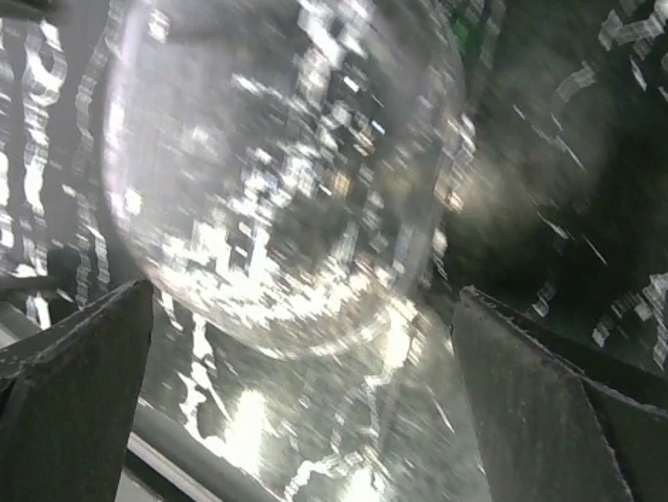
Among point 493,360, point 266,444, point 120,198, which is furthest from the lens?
point 120,198

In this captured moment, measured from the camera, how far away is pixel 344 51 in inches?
6.62

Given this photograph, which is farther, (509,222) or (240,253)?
(240,253)

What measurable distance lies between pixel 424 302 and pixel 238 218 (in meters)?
0.076

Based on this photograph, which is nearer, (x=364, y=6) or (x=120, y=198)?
(x=364, y=6)

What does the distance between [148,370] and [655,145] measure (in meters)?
0.210

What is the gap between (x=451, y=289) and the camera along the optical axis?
0.164 meters

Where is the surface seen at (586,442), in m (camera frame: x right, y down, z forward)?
(0.036, 0.027, 0.081)

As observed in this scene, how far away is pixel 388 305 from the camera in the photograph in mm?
176

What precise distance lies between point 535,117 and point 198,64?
0.398 feet

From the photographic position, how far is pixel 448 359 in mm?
168

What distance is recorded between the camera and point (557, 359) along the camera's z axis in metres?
0.096

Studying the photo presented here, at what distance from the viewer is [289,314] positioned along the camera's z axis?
19.7 cm

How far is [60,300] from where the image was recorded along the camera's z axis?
0.907 feet

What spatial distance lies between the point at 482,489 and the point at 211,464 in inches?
5.33

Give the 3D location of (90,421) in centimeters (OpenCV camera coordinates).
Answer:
(-4.8, 3.3, 10.7)

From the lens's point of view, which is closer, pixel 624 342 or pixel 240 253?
pixel 624 342

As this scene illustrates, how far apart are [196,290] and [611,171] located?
0.152 meters

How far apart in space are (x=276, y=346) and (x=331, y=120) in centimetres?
8.4

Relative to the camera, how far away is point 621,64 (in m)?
0.131

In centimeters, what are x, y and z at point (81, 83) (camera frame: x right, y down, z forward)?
(-11.3, -7.5, 23.9)

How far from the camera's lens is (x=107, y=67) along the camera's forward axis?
0.228m

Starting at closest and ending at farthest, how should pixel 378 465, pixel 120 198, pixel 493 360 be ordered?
pixel 493 360 → pixel 378 465 → pixel 120 198
